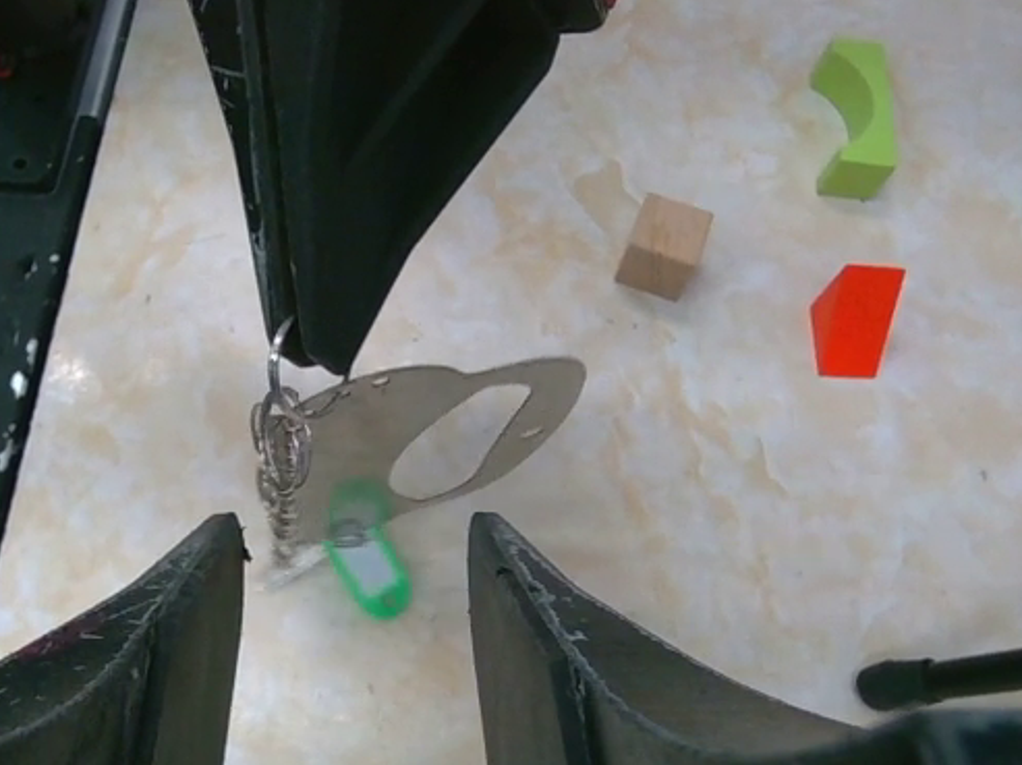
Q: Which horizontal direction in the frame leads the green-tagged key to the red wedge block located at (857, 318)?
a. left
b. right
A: b
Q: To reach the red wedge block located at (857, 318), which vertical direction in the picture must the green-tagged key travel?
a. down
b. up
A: b
